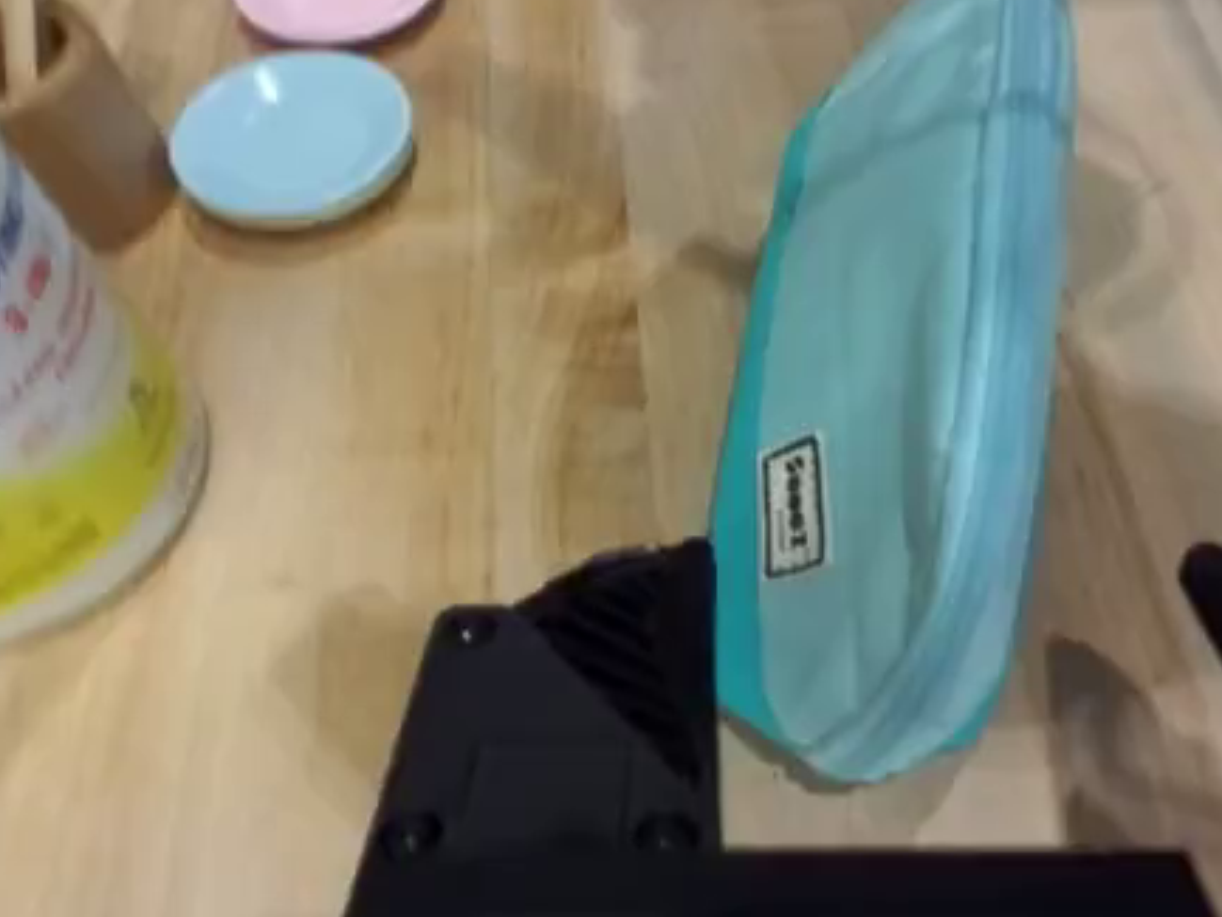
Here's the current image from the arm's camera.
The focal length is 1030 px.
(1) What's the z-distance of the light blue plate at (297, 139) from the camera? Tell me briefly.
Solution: It's 34.7 centimeters away.
